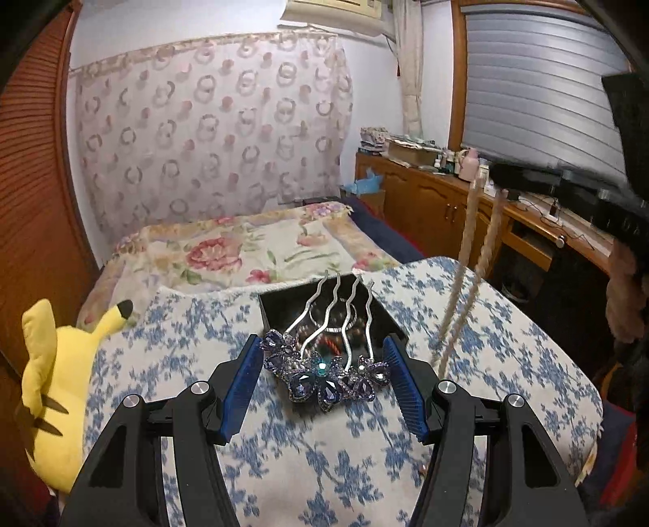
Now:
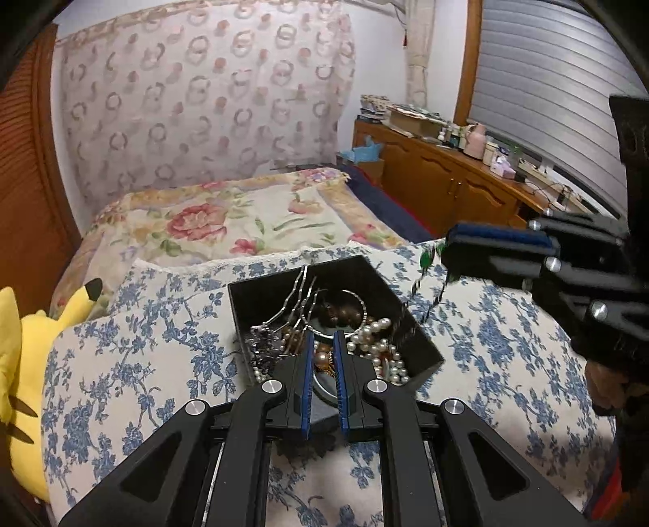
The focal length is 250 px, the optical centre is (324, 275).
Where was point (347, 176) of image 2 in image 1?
[350, 209]
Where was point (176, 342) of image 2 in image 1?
[215, 340]
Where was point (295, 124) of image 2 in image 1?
[299, 159]
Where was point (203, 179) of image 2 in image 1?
[214, 214]
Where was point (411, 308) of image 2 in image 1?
[394, 313]
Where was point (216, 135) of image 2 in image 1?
[226, 171]
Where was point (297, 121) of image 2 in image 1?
[301, 157]
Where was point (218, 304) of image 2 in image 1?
[247, 313]
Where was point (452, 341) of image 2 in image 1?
[427, 335]
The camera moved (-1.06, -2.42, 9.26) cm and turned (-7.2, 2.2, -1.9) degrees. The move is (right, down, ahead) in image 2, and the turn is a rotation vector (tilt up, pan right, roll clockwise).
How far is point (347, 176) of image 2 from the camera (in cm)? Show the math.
Match in image 1: (350, 209)
Lens distortion: small
With the camera's turn undone = (350, 209) rotated by (7.2, -2.2, 1.9) degrees = (344, 175)
Parallax in x = 344 − 347 = -3 px, too small to triangulate
Estimated depth ≈ 124.9 cm
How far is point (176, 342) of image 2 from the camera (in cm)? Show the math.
Match in image 1: (215, 340)
Lens distortion: too large to triangulate
Estimated depth ≈ 20.7 cm
